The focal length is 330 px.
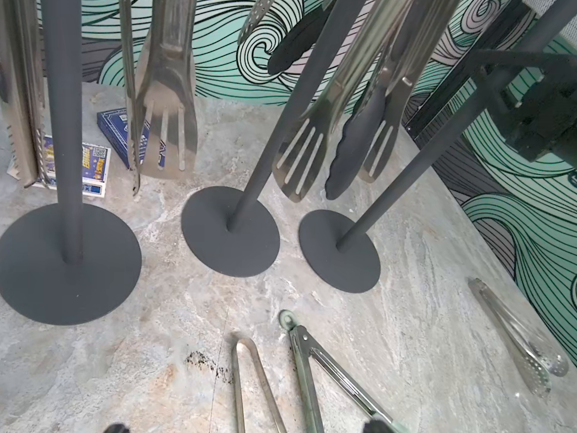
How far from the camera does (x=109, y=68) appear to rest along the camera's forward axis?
1.701 feet

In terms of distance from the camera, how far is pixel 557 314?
0.711 metres

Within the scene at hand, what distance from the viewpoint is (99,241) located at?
35.4cm

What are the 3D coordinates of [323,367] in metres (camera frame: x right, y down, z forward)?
(0.039, 0.170, 0.394)

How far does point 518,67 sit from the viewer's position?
0.332 m

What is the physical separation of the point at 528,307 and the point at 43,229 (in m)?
0.790

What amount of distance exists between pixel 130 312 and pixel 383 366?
0.320m

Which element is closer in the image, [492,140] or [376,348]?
[376,348]

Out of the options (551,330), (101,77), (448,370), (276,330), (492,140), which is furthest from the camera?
(492,140)

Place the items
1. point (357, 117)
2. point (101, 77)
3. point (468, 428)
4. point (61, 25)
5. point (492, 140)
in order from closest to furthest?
point (61, 25) < point (357, 117) < point (468, 428) < point (101, 77) < point (492, 140)

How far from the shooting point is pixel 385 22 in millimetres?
219

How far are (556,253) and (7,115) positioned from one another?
87.1 cm

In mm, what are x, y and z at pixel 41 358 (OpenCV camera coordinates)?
(-225, 121, 268)

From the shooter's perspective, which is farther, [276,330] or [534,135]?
[276,330]

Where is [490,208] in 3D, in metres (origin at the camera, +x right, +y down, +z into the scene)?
(0.441, -0.011, 0.811)

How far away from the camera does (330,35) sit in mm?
278

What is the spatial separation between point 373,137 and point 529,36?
0.520 ft

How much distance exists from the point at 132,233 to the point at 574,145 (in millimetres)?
424

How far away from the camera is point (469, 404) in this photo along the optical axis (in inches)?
18.30

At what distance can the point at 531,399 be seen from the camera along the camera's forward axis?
0.528m

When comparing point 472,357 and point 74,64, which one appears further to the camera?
point 472,357

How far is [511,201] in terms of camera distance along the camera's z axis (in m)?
0.779

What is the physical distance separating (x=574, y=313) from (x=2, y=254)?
3.017 ft
